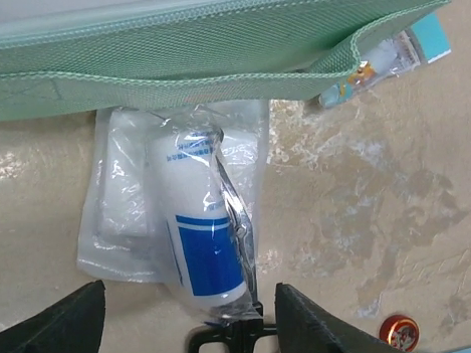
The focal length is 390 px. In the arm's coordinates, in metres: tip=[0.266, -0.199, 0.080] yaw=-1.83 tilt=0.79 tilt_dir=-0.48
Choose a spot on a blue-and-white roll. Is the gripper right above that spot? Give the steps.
Blue-and-white roll: at (204, 233)
Spot straight below the gripper: (172, 270)
Gap right in the picture ≈ 0.013 m
Gap up in the picture ≈ 0.019 m
Picture right, in the arm's axes = (cos(yaw), sin(yaw)) = (cos(-1.83), sin(-1.83)) = (-0.256, -0.967)
Picture up, in the arm's axes = (-sin(yaw), cos(yaw)) = (0.967, -0.256)
Move = gap right · picture right + gap up · picture up = 0.013 · (-0.256, -0.967) + 0.019 · (0.967, -0.256) = (0.015, -0.017) m
Target = tip + move = (0.266, -0.199) + (0.015, -0.017) = (0.281, -0.216) m
Length of the move = √(0.015² + (-0.017)²) = 0.023 m
Lined up (within 0.02 m)? 0.023 ≥ 0.02, so no
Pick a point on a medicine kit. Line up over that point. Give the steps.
Medicine kit: at (134, 52)
Spot straight below the gripper: (172, 270)
Gap right in the picture ≈ -0.021 m
Gap up in the picture ≈ 0.081 m
Picture right, in the arm's axes = (cos(yaw), sin(yaw)) = (cos(-1.83), sin(-1.83)) = (-0.256, -0.967)
Picture up, in the arm's axes = (-sin(yaw), cos(yaw)) = (0.967, -0.256)
Move = gap right · picture right + gap up · picture up = -0.021 · (-0.256, -0.967) + 0.081 · (0.967, -0.256) = (0.084, 0.000) m
Target = tip + move = (0.266, -0.199) + (0.084, 0.000) = (0.350, -0.199) m
Length of the move = √(0.084² + 0.000²) = 0.084 m
Lined up to begin with (within 0.02 m)? 0.084 ≥ 0.02, so no
